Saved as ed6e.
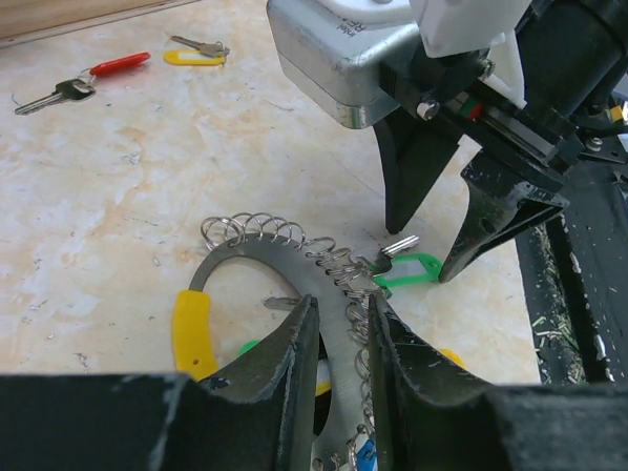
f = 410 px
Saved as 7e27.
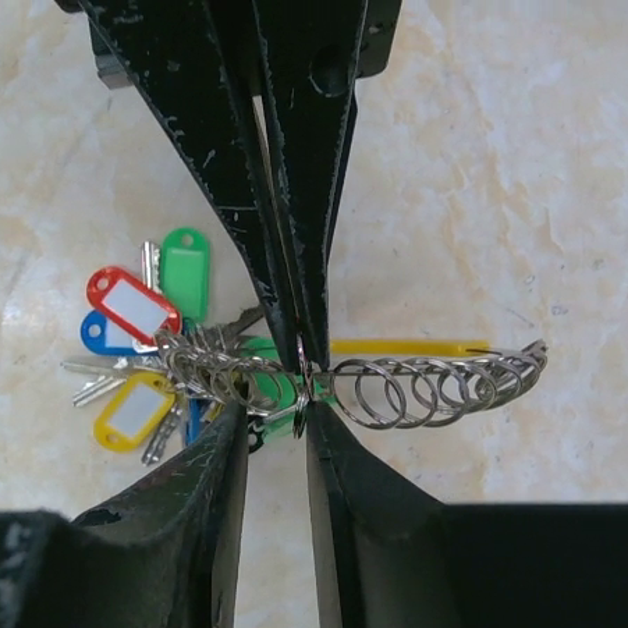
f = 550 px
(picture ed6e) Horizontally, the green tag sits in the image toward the right.
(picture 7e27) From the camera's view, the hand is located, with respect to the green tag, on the right.
